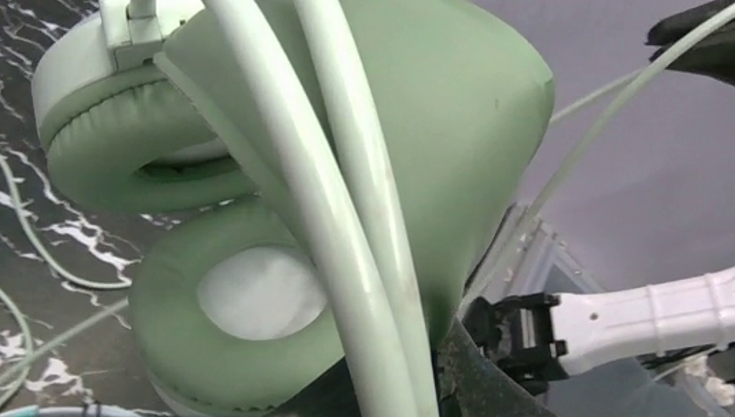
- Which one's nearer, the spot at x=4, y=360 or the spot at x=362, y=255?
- the spot at x=362, y=255
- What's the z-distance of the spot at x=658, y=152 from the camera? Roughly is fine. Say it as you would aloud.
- sixty-eight centimetres
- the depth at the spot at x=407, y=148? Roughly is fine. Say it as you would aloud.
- eleven centimetres
